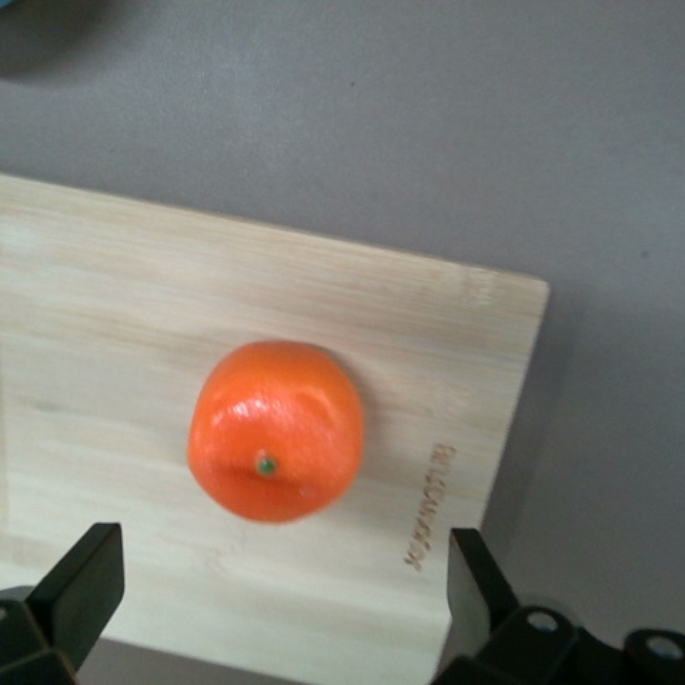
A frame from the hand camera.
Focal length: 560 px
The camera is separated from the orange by 21.3 cm.
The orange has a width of 6.9 cm.
